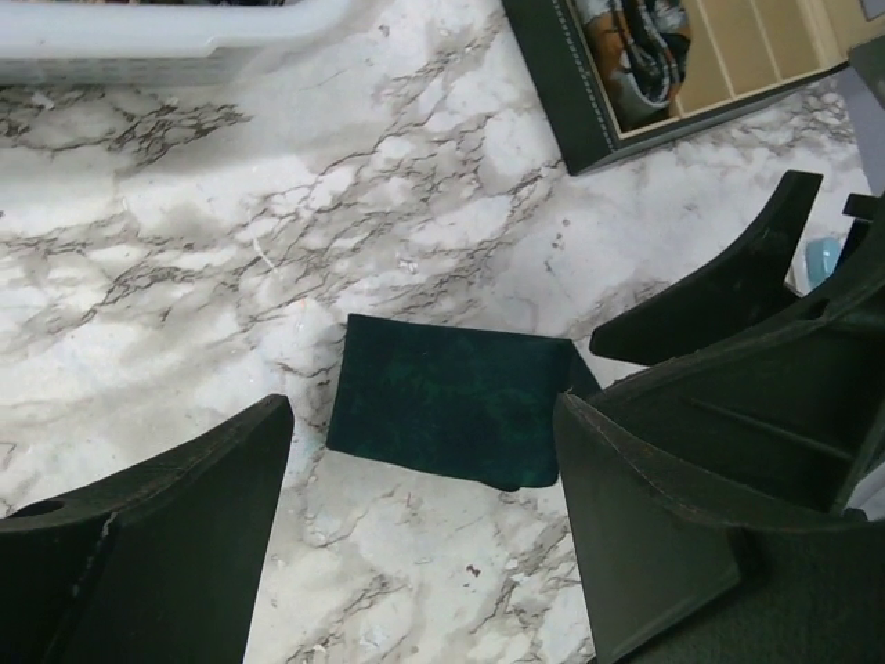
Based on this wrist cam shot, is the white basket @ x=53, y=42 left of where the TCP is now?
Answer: Yep.
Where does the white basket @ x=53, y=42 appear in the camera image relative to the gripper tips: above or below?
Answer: Above.
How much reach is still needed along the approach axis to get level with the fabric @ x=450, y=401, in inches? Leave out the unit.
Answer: 2.3
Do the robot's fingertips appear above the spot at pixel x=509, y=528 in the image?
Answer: Yep.
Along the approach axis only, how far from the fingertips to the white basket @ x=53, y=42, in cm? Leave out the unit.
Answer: 9.3
